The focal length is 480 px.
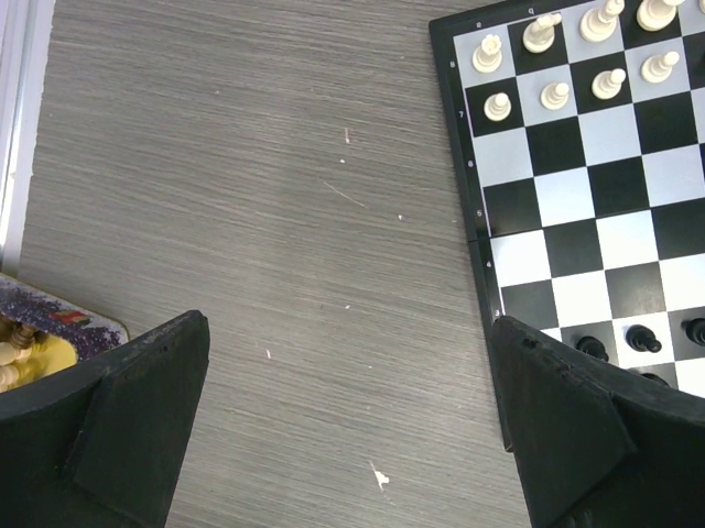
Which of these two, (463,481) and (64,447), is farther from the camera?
(463,481)

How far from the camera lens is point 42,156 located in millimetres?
371

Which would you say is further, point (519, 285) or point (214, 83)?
point (214, 83)

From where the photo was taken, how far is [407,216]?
32.5 centimetres

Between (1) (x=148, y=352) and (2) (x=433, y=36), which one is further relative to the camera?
(2) (x=433, y=36)

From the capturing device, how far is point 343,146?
0.329m

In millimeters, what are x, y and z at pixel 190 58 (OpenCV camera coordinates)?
(-117, -148, 344)

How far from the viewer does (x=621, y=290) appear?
28.9 centimetres

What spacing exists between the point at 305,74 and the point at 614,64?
195mm

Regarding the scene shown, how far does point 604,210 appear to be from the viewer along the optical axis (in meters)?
0.288

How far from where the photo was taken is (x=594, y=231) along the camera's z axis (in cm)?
29.0

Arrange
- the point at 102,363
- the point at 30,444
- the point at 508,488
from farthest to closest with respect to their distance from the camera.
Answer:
1. the point at 508,488
2. the point at 102,363
3. the point at 30,444

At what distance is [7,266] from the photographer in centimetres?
39.7

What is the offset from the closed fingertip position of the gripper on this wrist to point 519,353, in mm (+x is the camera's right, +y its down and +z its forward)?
(44, 5, -27)

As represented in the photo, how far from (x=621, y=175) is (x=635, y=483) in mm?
258

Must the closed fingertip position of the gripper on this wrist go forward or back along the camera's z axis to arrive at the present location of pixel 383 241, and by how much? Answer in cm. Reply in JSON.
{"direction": "forward", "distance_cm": 18.0}

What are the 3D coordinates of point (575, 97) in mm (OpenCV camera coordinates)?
(135, -101, 286)

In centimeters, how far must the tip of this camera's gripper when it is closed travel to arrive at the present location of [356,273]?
18.6

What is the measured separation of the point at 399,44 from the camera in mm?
317

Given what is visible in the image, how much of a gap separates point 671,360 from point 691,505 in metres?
0.272

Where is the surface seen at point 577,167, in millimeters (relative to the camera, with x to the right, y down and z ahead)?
(138, -59, 289)

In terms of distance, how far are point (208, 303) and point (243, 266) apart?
0.040m

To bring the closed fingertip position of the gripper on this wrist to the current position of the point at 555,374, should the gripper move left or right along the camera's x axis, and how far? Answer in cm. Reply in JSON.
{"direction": "right", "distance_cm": 4.4}

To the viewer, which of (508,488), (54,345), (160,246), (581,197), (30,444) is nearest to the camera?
(30,444)

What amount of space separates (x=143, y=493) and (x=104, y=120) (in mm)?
333

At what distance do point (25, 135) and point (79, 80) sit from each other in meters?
0.067

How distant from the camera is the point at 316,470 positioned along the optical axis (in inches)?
13.81
